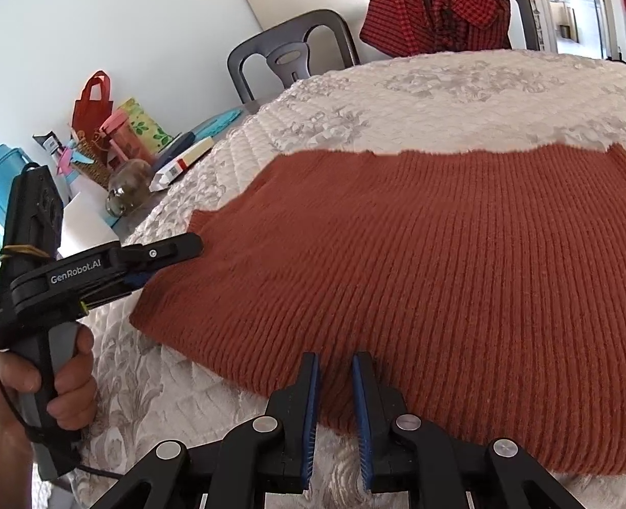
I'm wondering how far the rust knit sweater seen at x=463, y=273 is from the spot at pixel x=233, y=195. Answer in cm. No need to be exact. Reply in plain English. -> Straight line: 25 cm.
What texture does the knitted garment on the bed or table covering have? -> It has a ribbed texture with many narrow raised lines.
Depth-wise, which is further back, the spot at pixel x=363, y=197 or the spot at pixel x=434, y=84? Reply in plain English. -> The spot at pixel x=434, y=84 is deeper.
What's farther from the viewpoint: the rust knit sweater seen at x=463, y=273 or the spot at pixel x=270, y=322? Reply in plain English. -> The spot at pixel x=270, y=322 lies farther out.
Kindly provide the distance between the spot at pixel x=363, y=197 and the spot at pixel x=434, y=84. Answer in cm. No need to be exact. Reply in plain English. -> Roughly 27 cm in a straight line.
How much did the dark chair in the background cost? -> The photo can't tell.
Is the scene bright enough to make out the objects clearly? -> Yes, the scene is well lit and the main objects are easy to make out.
